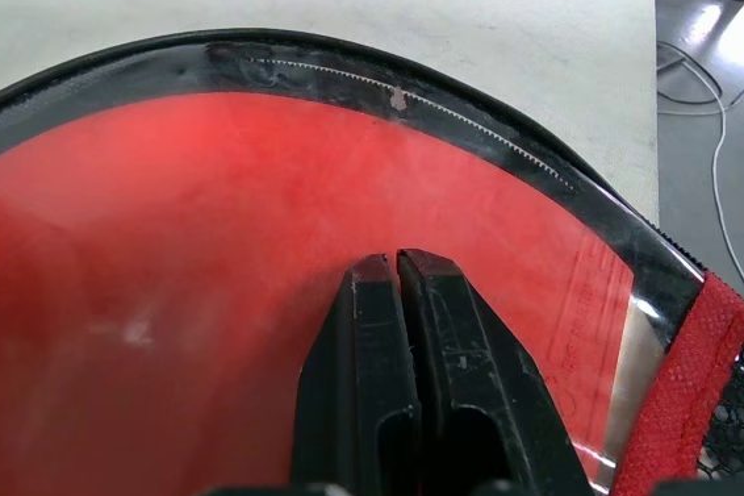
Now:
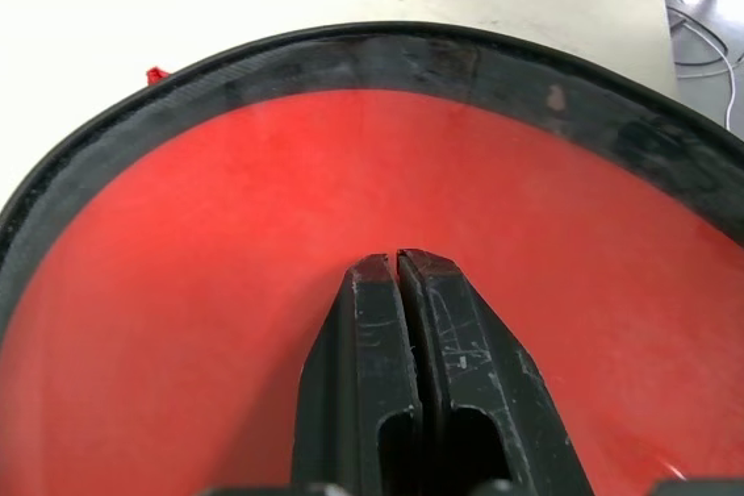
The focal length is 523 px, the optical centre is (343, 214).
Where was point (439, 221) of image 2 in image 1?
[440, 220]
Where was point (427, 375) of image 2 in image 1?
on the gripper
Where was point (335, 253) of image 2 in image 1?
[338, 239]
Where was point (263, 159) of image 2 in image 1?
[274, 141]
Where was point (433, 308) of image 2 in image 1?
on the gripper
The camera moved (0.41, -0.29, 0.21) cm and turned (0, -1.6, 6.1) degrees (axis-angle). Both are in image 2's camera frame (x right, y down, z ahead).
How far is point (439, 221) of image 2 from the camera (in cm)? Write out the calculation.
In image 1: (440, 220)
Lens distortion: small
Without the rotation = (440, 220) rotated by (0, 1.6, -6.1) degrees = (455, 209)
Parallax in x = 455 − 439 = 16 px
Pixels from centre = 455 − 343 = 112 px
Depth = (focal length × move right − pixels from centre × move ahead) / parallax = (523 × 0.41 − 112 × 0.21) / 16 = (214.43 − 23.52) / 16 = 190.91 / 16 = 11.9 cm
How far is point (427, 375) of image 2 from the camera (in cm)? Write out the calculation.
In image 1: it moves with the camera, so can't triangulate
Estimated depth ≈ 6.5 cm
